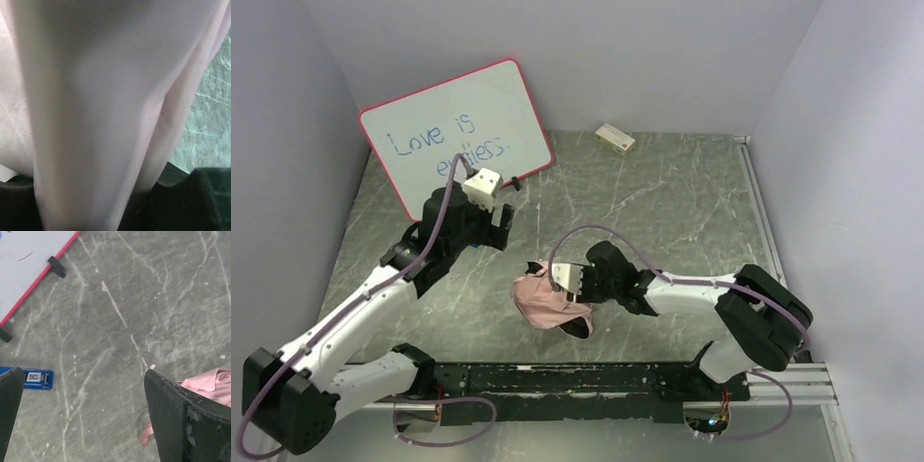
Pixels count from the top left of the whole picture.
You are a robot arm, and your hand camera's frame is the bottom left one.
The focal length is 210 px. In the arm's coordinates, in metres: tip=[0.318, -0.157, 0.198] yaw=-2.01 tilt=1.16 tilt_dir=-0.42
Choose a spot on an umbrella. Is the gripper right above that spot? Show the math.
Umbrella: pixel (230, 387)
Where the gripper would land: (94, 391)
Offset right in the image ≈ 0.172 m
Offset up in the image ≈ 0.000 m
Image right, in the arm's axes = (cos(yaw), sin(yaw)) = (cos(-2.01), sin(-2.01)) = (-0.425, -0.905)
Image up, in the arm's axes = (-sin(yaw), cos(yaw)) = (0.905, -0.425)
Move = offset right · image right + offset up · image up = 0.172 · (-0.425, -0.905) + 0.000 · (0.905, -0.425) = (-0.073, -0.156) m
Goal = tip + move = (0.318, -0.157) + (-0.073, -0.156) = (0.245, -0.313) m
Length of the move = √((-0.073)² + (-0.156)²) = 0.172 m
Lined up (within 0.02 m)? 0.172 ≥ 0.02, so no
